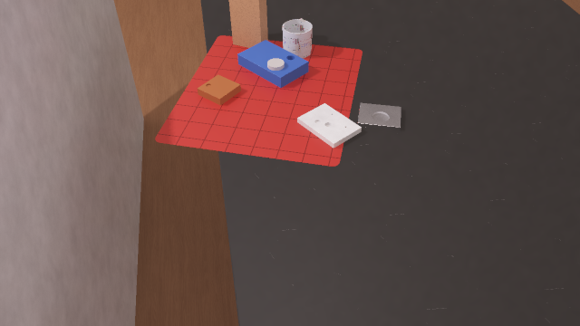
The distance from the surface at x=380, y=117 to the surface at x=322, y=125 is 5.5 inches.
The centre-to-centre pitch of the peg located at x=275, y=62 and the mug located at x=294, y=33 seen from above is 5.1 inches.
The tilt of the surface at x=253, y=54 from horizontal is 0°.
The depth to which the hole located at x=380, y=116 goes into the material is 0.2 inches.
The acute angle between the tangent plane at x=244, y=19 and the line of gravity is 0°.
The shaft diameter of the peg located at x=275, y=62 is 1.6 inches.
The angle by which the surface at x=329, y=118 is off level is 1°.
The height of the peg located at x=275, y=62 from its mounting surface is 0.4 inches.
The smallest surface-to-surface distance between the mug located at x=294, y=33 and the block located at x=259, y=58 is 0.5 inches.
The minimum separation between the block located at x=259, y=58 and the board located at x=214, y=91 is 2.9 inches.
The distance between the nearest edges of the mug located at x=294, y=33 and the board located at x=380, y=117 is 9.6 inches.
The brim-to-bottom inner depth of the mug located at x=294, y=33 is 2.8 inches.
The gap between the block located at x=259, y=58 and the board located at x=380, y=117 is 7.2 inches.
